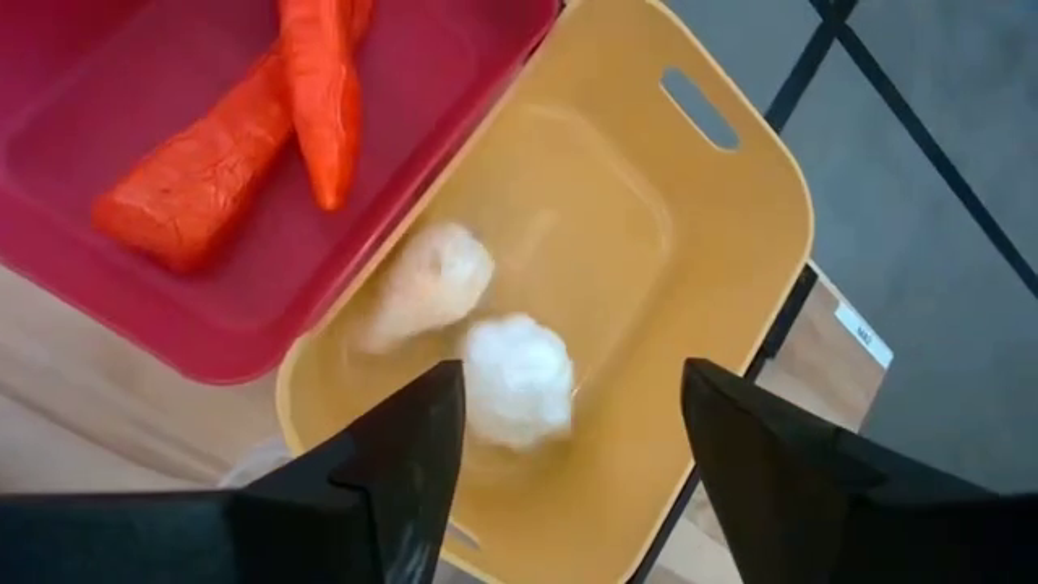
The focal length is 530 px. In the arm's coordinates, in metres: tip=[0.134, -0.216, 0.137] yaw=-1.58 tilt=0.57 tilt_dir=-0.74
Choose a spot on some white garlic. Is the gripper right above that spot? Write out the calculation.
White garlic: at (518, 378)
Spot straight below the gripper: (425, 353)
Error right in the picture ≈ 0.026 m
Error up in the picture ≈ -0.009 m
Picture right, in the arm's axes = (cos(yaw), sin(yaw)) = (cos(-1.58), sin(-1.58)) = (-0.009, -1.000)
Picture up, in the arm's axes = (-sin(yaw), cos(yaw)) = (1.000, -0.009)
Move = error right × picture right + error up × picture up = 0.026 × (-0.009, -1.000) + (-0.009) × (1.000, -0.009) = (-0.009, -0.026) m
Target = tip + move = (0.134, -0.216) + (-0.009, -0.026) = (0.125, -0.242) m
Distance to move = √((-0.009)² + (-0.026)²) = 0.028 m
Lined up (within 0.02 m)? 0.028 ≥ 0.02, so no
